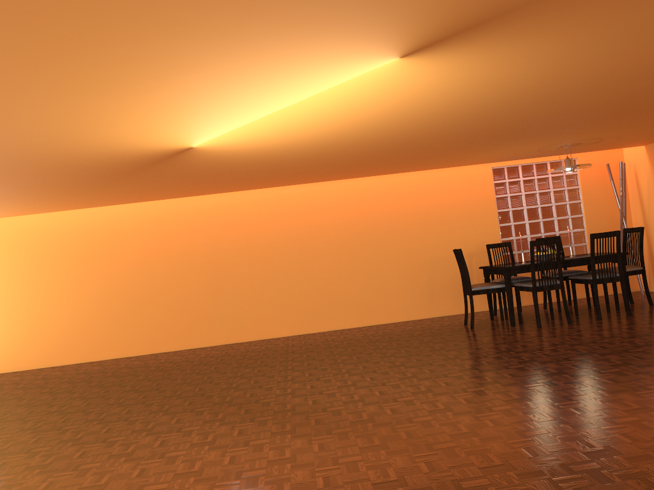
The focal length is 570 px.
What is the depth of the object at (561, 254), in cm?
577.7
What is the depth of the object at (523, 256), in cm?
568.1
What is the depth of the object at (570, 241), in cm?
580.0
